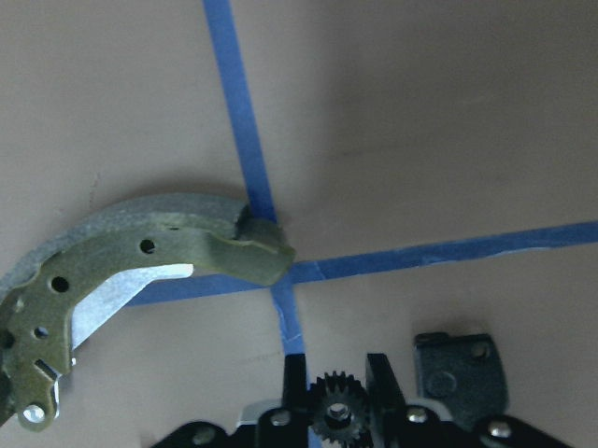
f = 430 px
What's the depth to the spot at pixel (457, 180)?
18 cm
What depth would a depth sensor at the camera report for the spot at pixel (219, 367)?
21 cm
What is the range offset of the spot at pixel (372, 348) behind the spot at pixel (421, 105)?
3 cm
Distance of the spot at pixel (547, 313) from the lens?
20 cm
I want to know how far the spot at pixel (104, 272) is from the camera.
18 cm
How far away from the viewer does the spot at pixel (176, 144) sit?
18 cm
